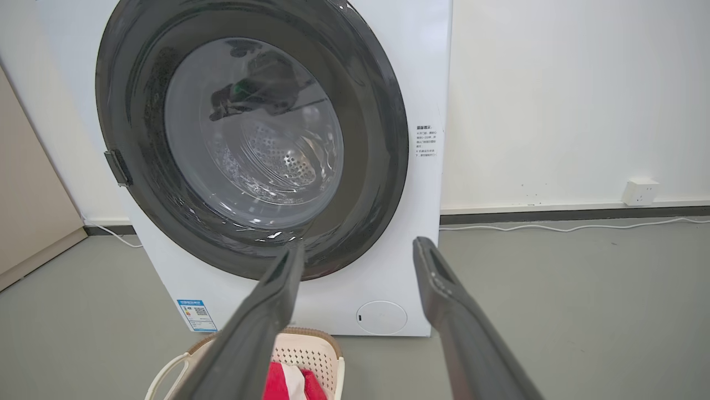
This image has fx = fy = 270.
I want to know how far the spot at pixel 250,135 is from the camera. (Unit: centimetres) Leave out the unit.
47.7
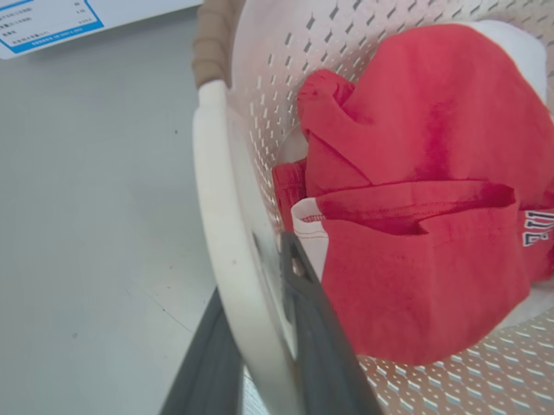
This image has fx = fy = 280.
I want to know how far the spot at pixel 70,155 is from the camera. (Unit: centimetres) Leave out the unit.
23.5
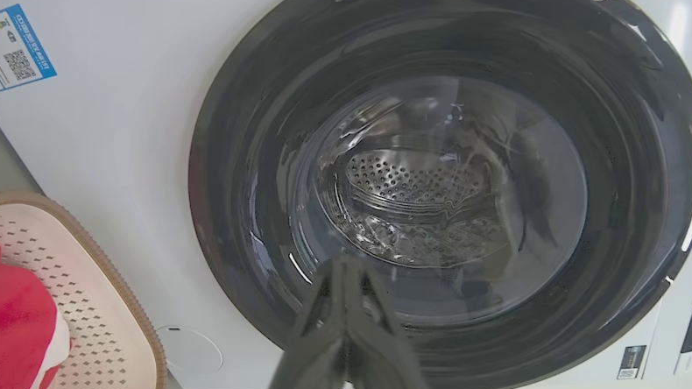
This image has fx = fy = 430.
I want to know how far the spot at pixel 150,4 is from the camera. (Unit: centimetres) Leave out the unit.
40.7
